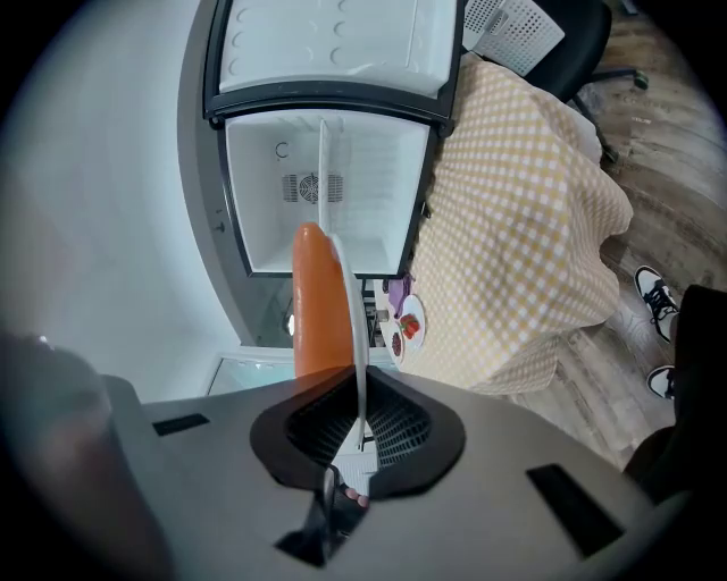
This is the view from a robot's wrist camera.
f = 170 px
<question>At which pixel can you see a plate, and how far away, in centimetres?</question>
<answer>[359, 330], 10.6 cm</answer>
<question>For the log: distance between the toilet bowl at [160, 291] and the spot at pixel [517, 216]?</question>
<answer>not in this picture</answer>
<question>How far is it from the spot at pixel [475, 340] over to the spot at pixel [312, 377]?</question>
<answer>approx. 25.2 cm</answer>
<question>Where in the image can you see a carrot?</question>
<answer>[319, 300]</answer>
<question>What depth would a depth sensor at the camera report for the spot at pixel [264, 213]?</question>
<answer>approx. 41.9 cm</answer>
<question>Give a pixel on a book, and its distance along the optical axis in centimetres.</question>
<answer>not visible</answer>
